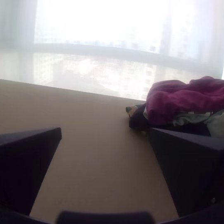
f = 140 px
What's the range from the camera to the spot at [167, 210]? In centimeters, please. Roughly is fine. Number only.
17
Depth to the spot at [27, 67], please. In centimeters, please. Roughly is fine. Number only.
78
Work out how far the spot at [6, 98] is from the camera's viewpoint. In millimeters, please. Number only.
426
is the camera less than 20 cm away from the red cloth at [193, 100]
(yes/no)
No.
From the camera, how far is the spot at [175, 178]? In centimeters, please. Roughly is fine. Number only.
7
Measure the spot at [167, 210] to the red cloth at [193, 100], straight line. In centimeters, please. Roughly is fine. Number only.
21
